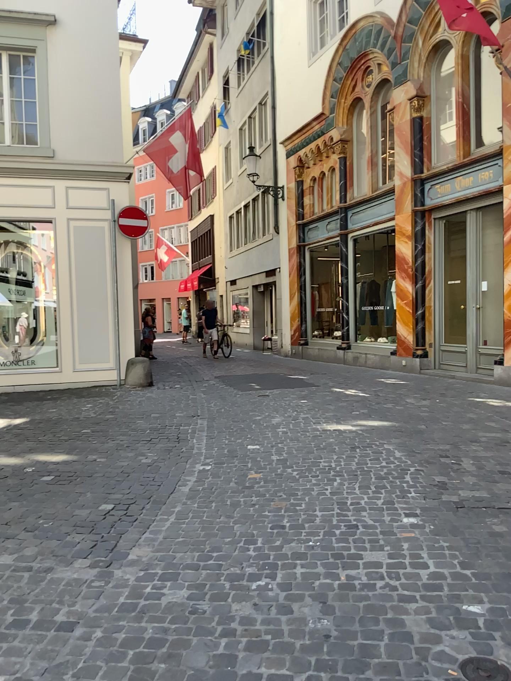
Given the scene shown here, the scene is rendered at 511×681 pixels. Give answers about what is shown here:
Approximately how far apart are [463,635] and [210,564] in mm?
1270

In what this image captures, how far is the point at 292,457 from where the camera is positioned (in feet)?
16.0

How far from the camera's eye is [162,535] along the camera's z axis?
11.1ft

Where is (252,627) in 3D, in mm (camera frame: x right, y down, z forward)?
(-15, 1196, 2340)

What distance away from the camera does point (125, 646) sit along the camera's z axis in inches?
89.2

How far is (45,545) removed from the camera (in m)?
3.26

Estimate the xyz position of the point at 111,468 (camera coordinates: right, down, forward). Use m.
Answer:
(-1.21, 1.08, 4.72)

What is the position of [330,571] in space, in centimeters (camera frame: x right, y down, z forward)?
(36, 115, 279)

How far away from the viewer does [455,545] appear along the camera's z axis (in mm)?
3051

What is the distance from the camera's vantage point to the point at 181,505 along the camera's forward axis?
389 centimetres

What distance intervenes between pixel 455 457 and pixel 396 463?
51 centimetres

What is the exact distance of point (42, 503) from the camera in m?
3.95

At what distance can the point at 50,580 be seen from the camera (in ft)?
9.28

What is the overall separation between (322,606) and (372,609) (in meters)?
0.22

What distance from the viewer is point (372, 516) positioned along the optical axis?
3.50 meters
